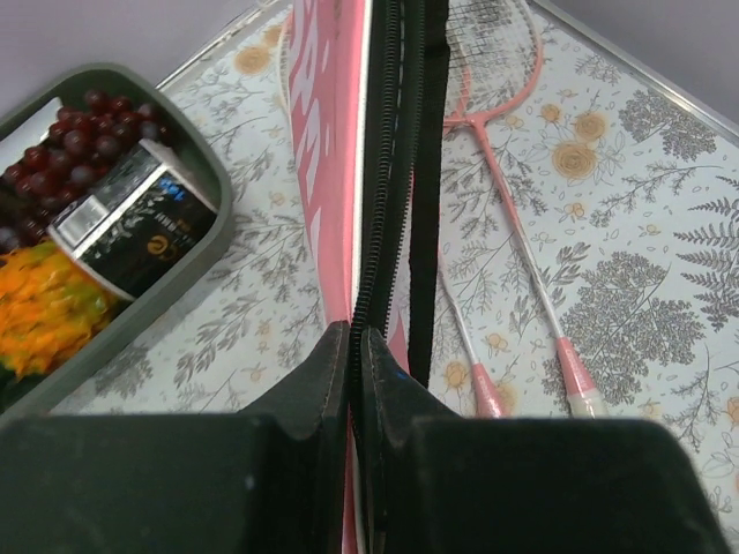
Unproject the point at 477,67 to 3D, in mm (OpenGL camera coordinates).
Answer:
(122, 222, -467)

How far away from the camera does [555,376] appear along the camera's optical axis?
0.373 m

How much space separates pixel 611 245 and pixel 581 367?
0.120m

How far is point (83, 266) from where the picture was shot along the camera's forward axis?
34.2 centimetres

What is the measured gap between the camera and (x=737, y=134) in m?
0.418

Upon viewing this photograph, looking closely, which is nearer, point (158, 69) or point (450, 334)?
point (450, 334)

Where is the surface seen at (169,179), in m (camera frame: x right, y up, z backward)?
(-0.149, 0.079, -0.352)

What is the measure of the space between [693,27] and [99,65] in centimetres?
57.0

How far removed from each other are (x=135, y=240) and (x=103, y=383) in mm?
151

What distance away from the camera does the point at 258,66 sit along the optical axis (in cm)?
49.9

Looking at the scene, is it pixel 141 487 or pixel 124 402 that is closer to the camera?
pixel 141 487

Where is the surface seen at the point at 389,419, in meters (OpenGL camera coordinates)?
(0.005, -0.023, -0.075)

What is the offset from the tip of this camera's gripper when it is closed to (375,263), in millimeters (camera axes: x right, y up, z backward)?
(6, 23, 8)

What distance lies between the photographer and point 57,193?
1.319 ft

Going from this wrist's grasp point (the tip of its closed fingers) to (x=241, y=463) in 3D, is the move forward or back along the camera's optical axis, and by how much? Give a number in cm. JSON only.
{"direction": "back", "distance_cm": 11.3}

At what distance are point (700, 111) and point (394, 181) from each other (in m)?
0.442

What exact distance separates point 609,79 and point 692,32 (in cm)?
7.8

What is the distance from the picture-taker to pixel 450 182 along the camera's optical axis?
1.420ft

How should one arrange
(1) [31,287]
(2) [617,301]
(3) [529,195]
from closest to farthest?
(1) [31,287] → (2) [617,301] → (3) [529,195]

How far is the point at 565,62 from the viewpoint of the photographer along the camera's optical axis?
1.506ft

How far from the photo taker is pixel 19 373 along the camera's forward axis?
354 mm

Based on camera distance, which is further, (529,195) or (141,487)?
(529,195)

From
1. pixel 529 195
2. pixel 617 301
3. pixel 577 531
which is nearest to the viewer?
pixel 577 531

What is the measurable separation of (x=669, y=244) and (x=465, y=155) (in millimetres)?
197

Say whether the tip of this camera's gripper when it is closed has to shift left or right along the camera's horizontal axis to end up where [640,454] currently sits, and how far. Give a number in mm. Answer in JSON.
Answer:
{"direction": "right", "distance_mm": 21}

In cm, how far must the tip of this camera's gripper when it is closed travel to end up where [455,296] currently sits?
26.6

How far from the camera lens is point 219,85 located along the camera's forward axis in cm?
49.6
